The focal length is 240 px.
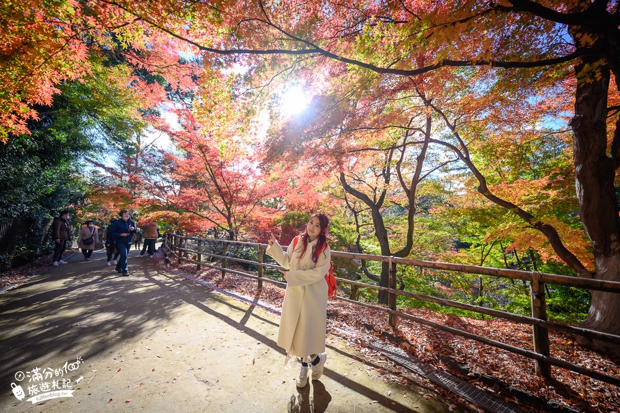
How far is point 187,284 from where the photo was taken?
21.4 ft

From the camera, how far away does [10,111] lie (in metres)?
4.13

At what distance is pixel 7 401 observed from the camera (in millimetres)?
2139

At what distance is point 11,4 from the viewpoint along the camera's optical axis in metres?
3.42

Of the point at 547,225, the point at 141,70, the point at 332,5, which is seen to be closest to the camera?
the point at 332,5

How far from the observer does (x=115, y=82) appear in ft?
28.9

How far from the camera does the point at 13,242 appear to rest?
25.2 feet

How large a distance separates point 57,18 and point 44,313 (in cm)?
491

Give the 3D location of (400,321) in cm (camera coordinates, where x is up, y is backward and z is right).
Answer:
(-204, -425, 160)

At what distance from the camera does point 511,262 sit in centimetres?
1089

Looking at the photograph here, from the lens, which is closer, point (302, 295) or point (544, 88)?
point (302, 295)

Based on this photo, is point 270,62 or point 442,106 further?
point 442,106

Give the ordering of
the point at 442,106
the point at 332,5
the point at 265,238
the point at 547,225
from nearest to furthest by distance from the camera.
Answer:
the point at 332,5 < the point at 547,225 < the point at 442,106 < the point at 265,238

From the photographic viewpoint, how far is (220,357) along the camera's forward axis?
9.87ft

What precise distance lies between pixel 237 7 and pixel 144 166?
1138cm

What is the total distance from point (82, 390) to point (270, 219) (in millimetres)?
6217

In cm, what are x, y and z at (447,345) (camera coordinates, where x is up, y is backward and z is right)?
(-198, -340, 195)

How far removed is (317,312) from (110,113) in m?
11.7

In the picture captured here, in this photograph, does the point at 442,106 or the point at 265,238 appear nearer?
the point at 442,106

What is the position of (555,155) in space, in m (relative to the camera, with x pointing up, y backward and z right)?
(1.39, -6.45, 6.62)

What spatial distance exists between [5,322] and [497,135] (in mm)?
10067

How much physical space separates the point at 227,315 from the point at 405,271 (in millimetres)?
7419

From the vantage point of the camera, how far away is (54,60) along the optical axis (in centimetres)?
414
